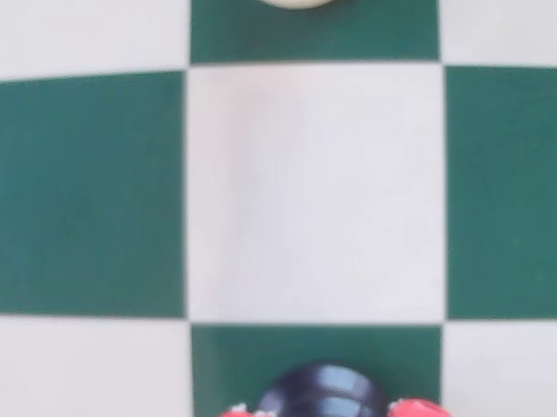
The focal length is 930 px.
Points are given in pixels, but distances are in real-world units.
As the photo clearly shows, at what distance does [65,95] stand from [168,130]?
1.7 centimetres

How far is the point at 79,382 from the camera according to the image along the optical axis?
0.450ft

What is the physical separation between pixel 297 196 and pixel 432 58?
28 mm

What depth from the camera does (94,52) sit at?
0.14 m

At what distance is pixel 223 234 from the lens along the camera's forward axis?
135 millimetres

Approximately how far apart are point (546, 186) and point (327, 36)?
0.04 m

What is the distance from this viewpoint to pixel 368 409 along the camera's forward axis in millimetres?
118

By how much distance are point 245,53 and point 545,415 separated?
6.9 cm

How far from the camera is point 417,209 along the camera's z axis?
131 mm

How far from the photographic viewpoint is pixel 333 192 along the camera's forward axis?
13.3 cm

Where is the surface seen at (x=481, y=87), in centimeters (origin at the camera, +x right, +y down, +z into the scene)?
(2.9, -1.8, 13.0)

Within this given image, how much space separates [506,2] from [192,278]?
6.1cm

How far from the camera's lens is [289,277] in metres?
0.13

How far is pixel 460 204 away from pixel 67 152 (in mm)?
59

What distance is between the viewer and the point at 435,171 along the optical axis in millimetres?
131

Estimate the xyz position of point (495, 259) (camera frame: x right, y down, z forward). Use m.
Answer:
(0.031, 0.007, 0.130)

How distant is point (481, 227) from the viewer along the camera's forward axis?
13.0 cm

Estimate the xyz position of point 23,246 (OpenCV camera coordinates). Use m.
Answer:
(-0.039, 0.006, 0.138)
